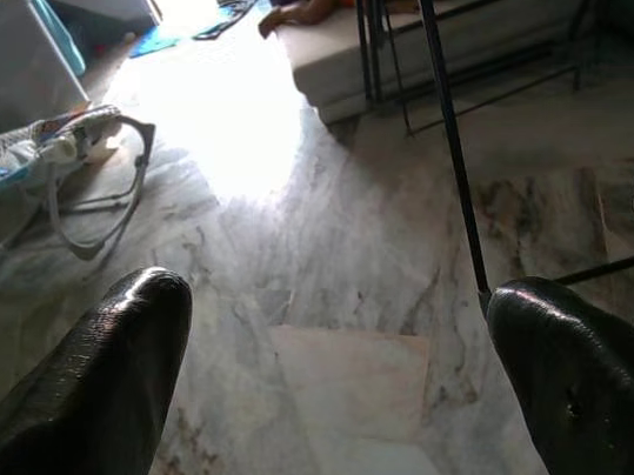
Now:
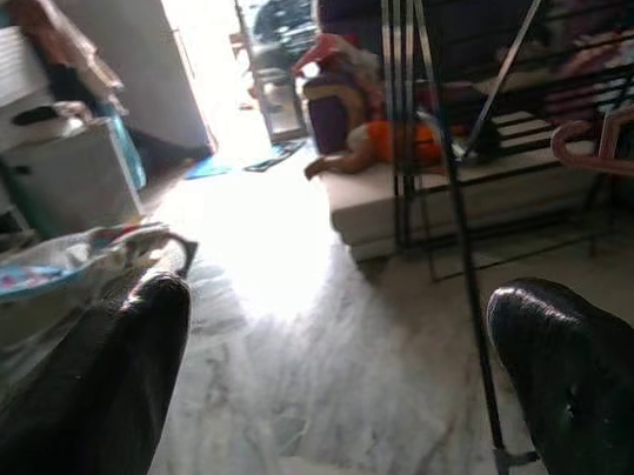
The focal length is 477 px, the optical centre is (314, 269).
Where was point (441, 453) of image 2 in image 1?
[427, 303]
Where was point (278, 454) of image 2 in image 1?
[266, 324]
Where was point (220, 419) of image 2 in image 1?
[205, 299]
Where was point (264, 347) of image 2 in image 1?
[239, 224]
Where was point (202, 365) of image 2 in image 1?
[179, 249]
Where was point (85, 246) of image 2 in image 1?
[30, 142]
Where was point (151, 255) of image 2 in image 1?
[106, 144]
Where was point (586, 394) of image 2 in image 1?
on the gripper
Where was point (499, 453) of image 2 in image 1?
[484, 296]
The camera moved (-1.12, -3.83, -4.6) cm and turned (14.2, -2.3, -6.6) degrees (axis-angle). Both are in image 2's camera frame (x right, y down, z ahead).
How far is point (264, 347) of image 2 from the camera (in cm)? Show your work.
In image 1: (239, 224)
Lens distortion: small
With the camera's turn undone = (239, 224) rotated by (-14.2, 2.3, 6.6) degrees = (257, 335)
Shift in y = 335 - 347 = -12 px
Pixels from centre = 335 - 269 = 66 px
Depth = (focal length · move down - pixels from centre · move ahead) / shift = (477 · (-3.83) - 66 · (-4.6)) / (-12) = (-1826.91 - (-303.6)) / (-12) = -1523.31 / (-12) = 126.9 cm
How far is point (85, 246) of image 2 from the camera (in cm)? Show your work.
In image 1: (30, 142)
Lens distortion: small
With the camera's turn undone = (30, 142) rotated by (-14.2, 2.3, 6.6) degrees = (75, 236)
Shift in x = 75 - 85 = -10 px
Pixels from centre = 75 - 314 = -239 px
Depth = (focal length · move right - pixels from centre · move ahead) / shift = (477 · (-1.12) - (-239) · (-4.6)) / (-10) = (-534.24 - 1099.4) / (-10) = -1633.64 / (-10) = 163.4 cm
